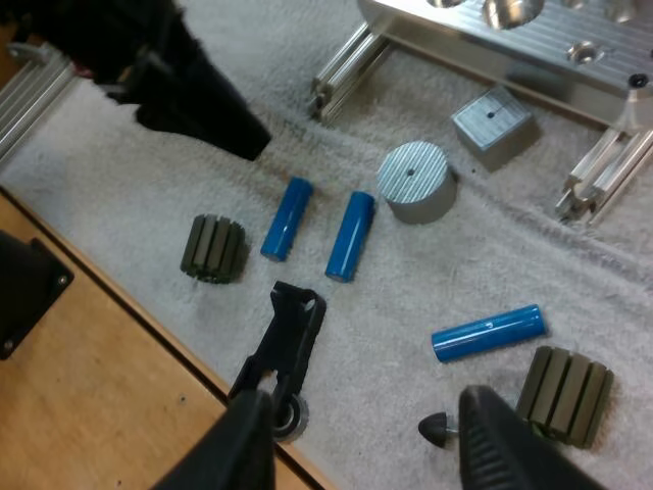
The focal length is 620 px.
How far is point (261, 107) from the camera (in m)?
0.547
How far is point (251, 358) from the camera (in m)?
0.414
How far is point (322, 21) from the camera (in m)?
0.567
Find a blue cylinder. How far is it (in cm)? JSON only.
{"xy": [522, 324], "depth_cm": 35.7}
